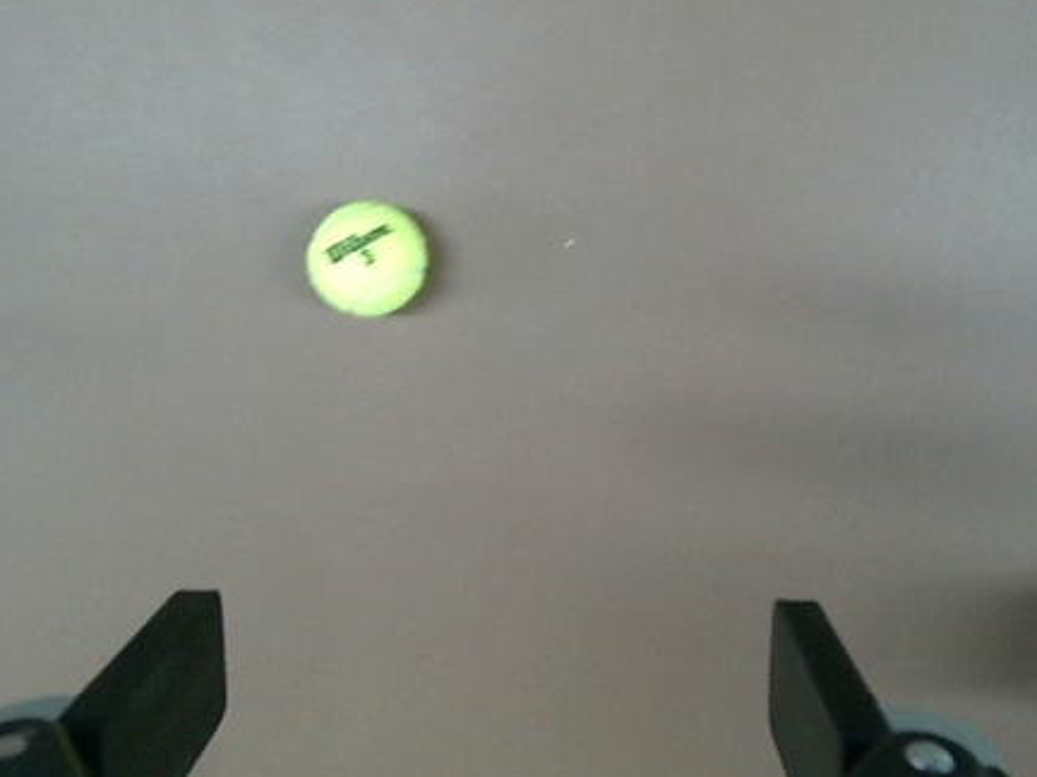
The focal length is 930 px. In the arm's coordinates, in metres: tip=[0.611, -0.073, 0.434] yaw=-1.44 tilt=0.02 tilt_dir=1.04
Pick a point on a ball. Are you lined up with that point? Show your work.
Ball: at (366, 260)
Where the gripper would land: (555, 347)
Gap right in the image ≈ -0.105 m
Gap up in the image ≈ 0.060 m
Image right, in the arm's axes = (cos(yaw), sin(yaw)) = (cos(-1.44), sin(-1.44)) = (0.130, -0.991)
Image up, in the arm's axes = (-sin(yaw), cos(yaw)) = (0.991, 0.130)
Move = gap right · image right + gap up · image up = -0.105 · (0.130, -0.991) + 0.060 · (0.991, 0.130) = (0.046, 0.112) m
Target = tip + move = (0.611, -0.073) + (0.046, 0.112) = (0.657, 0.039) m
Distance to move = √(0.046² + 0.112²) = 0.121 m
Lined up (within 0.02 m)? 0.121 ≥ 0.02, so no
